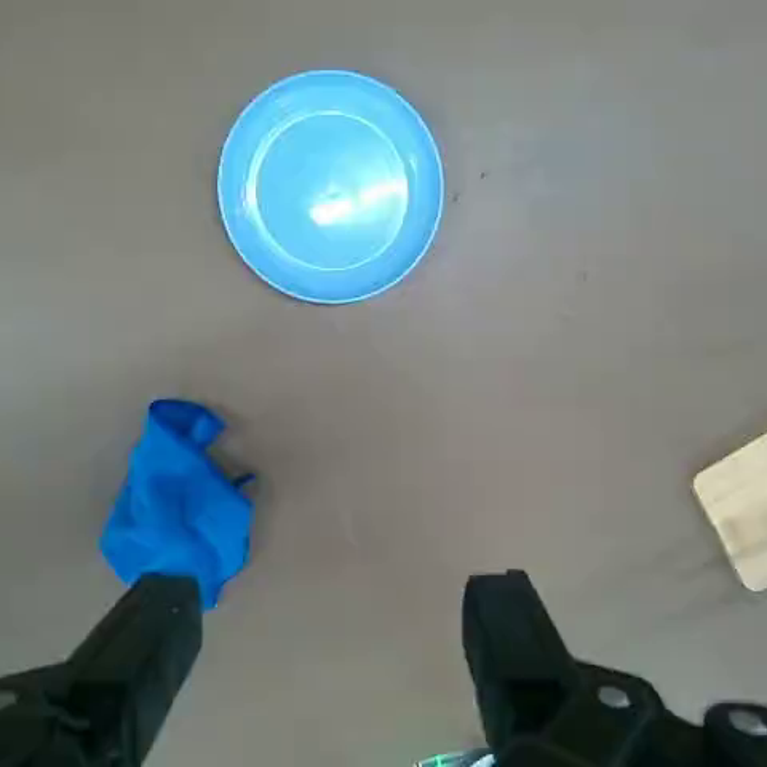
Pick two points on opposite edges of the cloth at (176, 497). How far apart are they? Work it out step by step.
Actual span ≈ 12.4 cm
Opposite edges: (124, 480), (251, 523)
Apparent span = √((251 − 124)² + (523 − 480)²) = 134 px
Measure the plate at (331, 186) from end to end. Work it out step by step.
Actual span ≈ 19.8 cm
Opposite edges: (330, 71), (330, 302)
Apparent span = 302 − 71 = 231 px
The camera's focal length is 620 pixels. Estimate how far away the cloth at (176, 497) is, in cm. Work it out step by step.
Distance = focal length × actual span ÷ apparent span = 620 × 12.4 ÷ 134 = 57.4 cm
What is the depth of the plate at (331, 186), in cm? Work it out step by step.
Distance = focal length × actual span ÷ apparent span = 620 × 19.8 ÷ 231 = 53.1 cm
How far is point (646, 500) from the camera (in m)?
0.647
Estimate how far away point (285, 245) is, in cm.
56.6
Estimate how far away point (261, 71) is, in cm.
54.1
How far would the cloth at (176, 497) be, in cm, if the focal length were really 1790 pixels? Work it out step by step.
Distance = focal length × actual span ÷ apparent span = 1790 × 12.4 ÷ 134 = 165.6 cm
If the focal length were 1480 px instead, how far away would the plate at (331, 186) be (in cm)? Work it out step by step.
Distance = focal length × actual span ÷ apparent span = 1480 × 19.8 ÷ 231 = 126.9 cm
